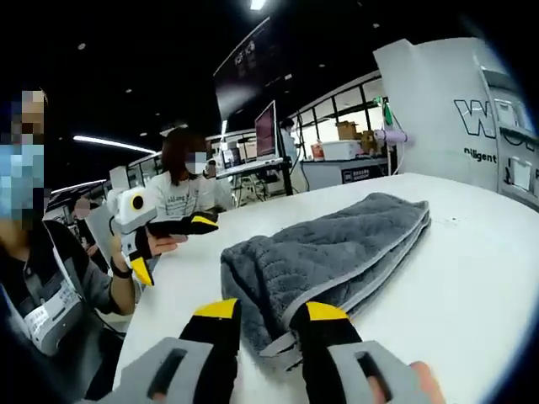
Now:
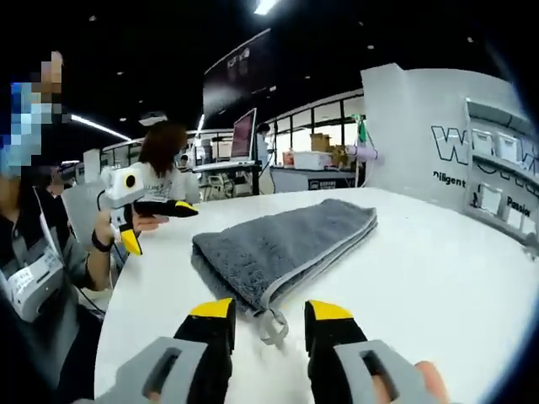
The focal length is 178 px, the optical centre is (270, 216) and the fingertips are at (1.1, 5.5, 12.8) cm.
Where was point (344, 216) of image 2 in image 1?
[393, 213]
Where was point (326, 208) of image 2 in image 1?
[371, 204]
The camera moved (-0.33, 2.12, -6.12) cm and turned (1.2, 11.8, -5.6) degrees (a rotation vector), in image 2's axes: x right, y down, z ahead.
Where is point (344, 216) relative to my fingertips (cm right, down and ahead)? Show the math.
Same point in image 1: (393, 213)
Lens distortion: too large to triangulate
Depth by eye ≈ 32.4 cm
Right of the camera ≈ 14.2 cm
Down from the camera ≈ 0.0 cm
Offset = (right, down, depth) - fingertips = (14.2, 0.0, 32.4) - (1.1, 5.5, 12.8) = (13.1, -5.5, 19.6) cm
Between the fingers? no
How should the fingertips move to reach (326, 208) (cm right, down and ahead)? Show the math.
Same point in image 1: (371, 204)
Lens distortion: too large to triangulate
Depth by eye ≈ 36.4 cm
Right of the camera ≈ 11.8 cm
Down from the camera ≈ -1.8 cm
Offset = (right, down, depth) - fingertips = (11.8, -1.8, 36.4) - (1.1, 5.5, 12.8) = (10.7, -7.3, 23.6) cm
Between the fingers? no
